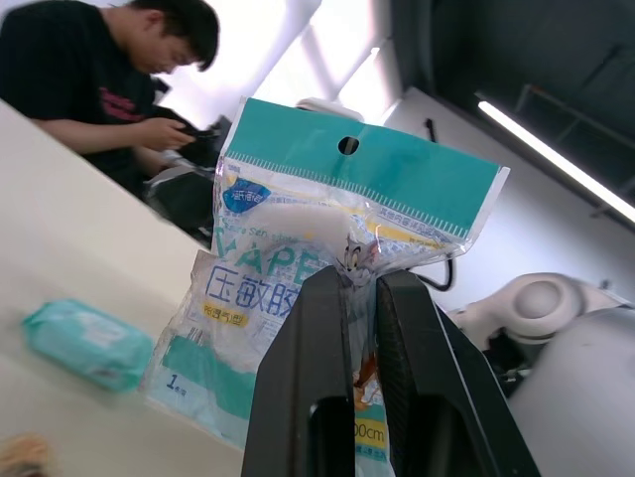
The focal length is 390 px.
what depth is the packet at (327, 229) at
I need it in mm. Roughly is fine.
The picture puts the packet at (327, 229) at a depth of 105 mm.

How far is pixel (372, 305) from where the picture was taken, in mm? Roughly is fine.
The picture puts pixel (372, 305) at a depth of 88 mm.

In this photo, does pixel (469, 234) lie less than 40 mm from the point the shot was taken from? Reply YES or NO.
NO

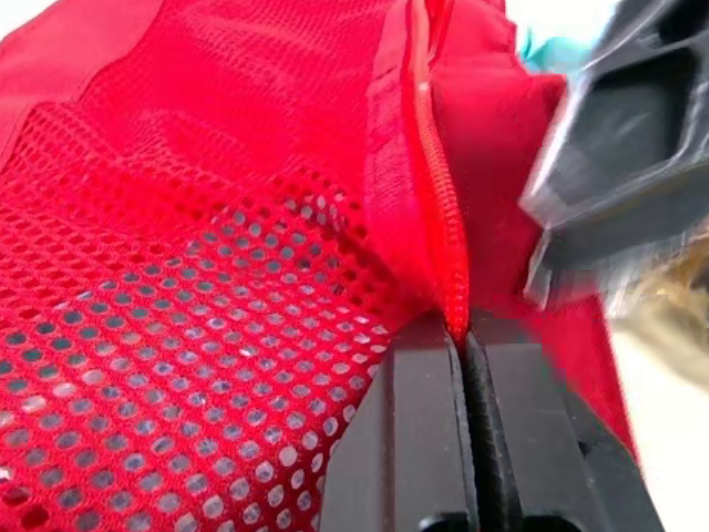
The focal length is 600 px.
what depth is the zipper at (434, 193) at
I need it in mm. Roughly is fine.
The picture puts the zipper at (434, 193) at a depth of 94 mm.

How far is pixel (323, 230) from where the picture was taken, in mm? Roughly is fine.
The picture puts pixel (323, 230) at a depth of 118 mm.

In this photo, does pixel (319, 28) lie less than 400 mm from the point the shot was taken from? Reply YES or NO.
YES

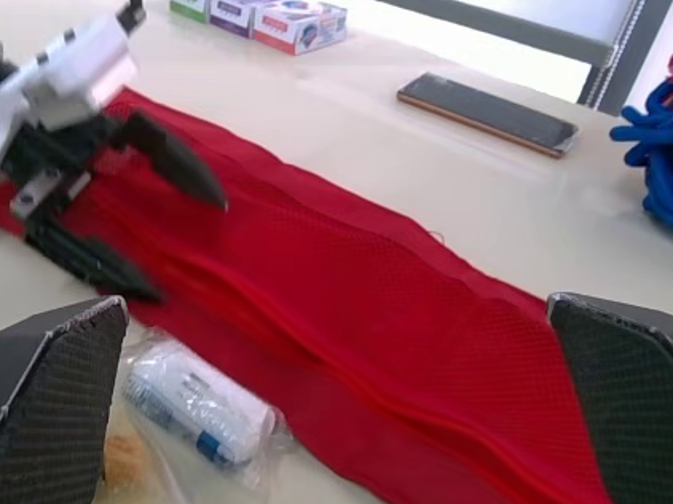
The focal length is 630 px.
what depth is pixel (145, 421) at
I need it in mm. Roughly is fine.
The picture puts pixel (145, 421) at a depth of 249 mm.

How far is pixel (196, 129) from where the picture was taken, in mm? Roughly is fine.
The picture puts pixel (196, 129) at a depth of 434 mm.

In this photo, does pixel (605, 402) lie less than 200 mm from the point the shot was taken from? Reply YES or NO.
YES

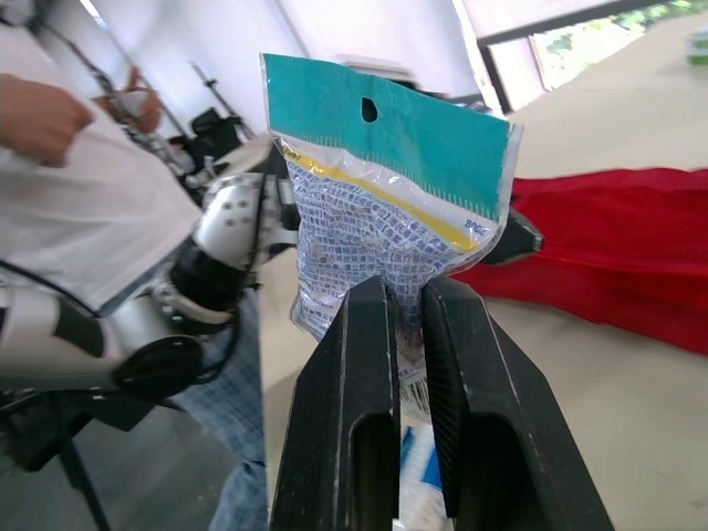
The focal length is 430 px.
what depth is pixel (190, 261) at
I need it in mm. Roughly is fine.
The picture puts pixel (190, 261) at a depth of 329 mm.

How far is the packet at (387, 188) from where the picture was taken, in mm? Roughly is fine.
The picture puts the packet at (387, 188) at a depth of 96 mm.

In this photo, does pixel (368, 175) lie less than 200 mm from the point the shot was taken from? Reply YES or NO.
YES

